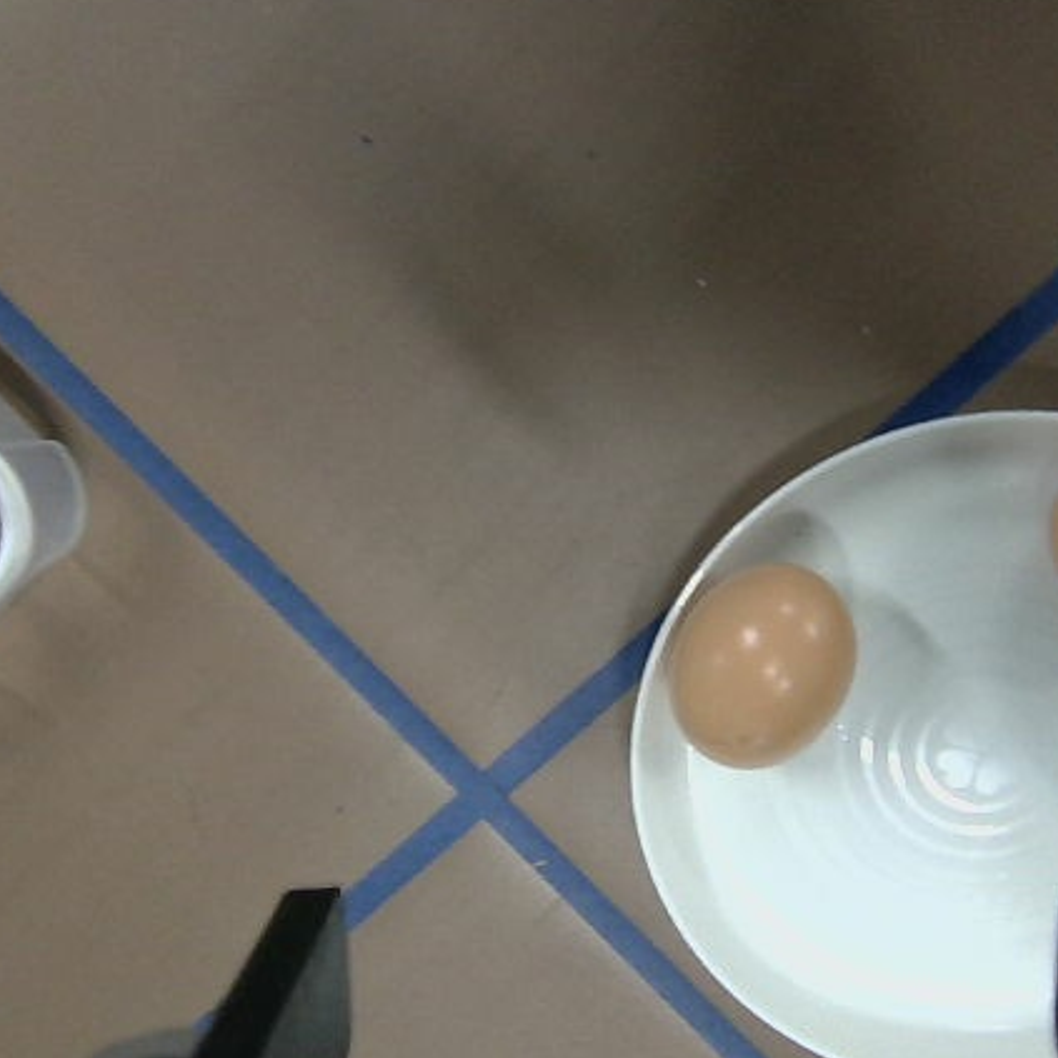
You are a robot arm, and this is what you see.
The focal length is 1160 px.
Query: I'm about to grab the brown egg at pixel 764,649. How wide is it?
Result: roughly 4.7 cm
